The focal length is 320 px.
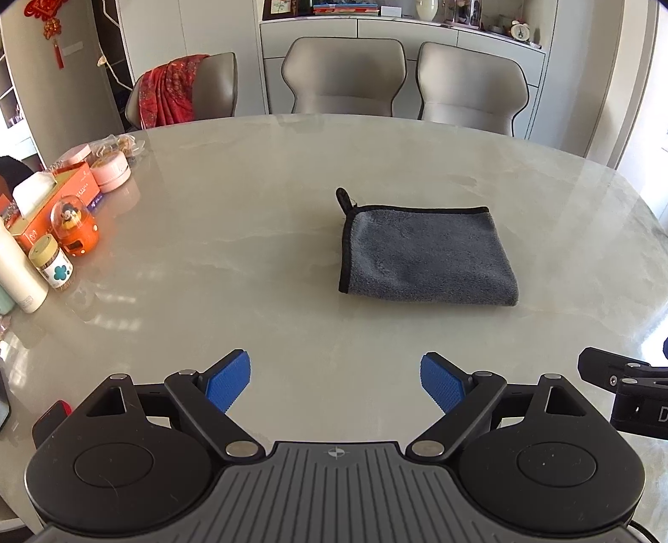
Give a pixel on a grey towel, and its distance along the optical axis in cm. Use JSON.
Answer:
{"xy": [423, 254], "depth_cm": 33.6}

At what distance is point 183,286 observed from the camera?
1.130 ft

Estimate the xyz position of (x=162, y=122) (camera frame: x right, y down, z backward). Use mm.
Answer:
(-625, -550, -939)

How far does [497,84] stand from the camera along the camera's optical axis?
36.88 inches

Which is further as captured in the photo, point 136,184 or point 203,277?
point 136,184

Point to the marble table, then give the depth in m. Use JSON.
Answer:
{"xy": [248, 259], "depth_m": 0.369}

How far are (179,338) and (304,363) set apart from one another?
0.137 m

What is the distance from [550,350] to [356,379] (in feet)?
0.695

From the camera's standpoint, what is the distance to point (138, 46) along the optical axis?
1.072 meters

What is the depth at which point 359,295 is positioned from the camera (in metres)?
0.329

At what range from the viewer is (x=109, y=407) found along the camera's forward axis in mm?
72

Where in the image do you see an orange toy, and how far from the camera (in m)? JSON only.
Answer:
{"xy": [75, 226], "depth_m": 0.353}

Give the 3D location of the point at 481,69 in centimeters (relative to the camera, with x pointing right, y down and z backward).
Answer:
(56.0, -77.9, -92.8)

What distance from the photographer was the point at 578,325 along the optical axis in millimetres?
288

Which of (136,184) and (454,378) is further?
(136,184)

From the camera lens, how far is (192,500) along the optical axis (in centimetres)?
4.2

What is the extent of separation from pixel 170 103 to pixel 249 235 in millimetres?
904

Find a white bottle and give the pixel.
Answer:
(13, 271)

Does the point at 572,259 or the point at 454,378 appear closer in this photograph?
the point at 454,378

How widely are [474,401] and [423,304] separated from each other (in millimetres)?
250

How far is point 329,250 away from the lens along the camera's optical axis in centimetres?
37.3
